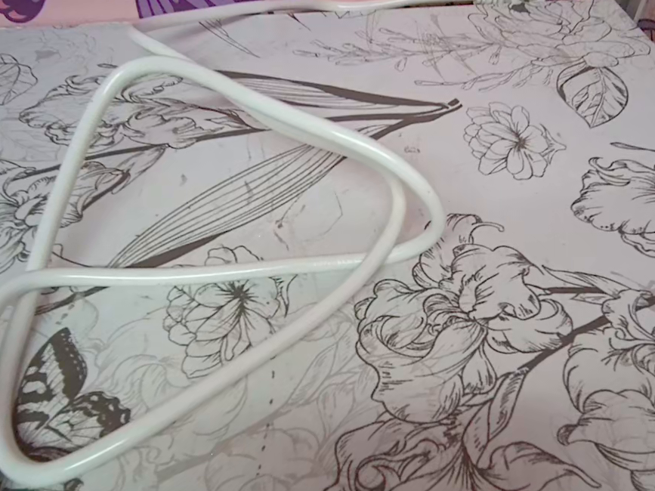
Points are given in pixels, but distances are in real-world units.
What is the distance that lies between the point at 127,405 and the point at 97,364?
0.023 metres

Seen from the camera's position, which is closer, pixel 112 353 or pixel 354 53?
pixel 112 353

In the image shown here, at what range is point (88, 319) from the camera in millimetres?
225

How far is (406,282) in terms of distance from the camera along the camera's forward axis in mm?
228

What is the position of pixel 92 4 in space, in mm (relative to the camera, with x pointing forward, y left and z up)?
(418, 173, 169)

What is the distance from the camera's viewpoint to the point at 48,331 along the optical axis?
22.3 cm

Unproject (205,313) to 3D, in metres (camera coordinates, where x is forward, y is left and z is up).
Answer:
(0.224, 0.050, -0.027)

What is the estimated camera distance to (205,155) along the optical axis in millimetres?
290

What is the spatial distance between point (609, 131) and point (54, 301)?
0.304m

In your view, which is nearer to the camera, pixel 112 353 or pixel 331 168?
pixel 112 353

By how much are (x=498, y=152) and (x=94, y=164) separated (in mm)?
221

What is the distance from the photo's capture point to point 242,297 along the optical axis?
22.7 centimetres

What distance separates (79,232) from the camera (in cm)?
25.9

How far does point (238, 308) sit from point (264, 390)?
1.55 inches

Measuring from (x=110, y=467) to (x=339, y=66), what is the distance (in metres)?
0.259

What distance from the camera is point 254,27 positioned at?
37.8 cm

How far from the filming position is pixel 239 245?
9.75 inches

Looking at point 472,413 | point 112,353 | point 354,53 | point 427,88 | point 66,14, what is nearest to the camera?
point 472,413

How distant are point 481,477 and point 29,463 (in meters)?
0.150

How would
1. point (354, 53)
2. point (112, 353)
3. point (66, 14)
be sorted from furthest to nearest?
1. point (66, 14)
2. point (354, 53)
3. point (112, 353)

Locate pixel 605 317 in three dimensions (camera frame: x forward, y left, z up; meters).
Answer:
(0.209, -0.123, -0.029)

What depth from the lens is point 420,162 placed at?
281 millimetres

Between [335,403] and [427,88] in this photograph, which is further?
[427,88]
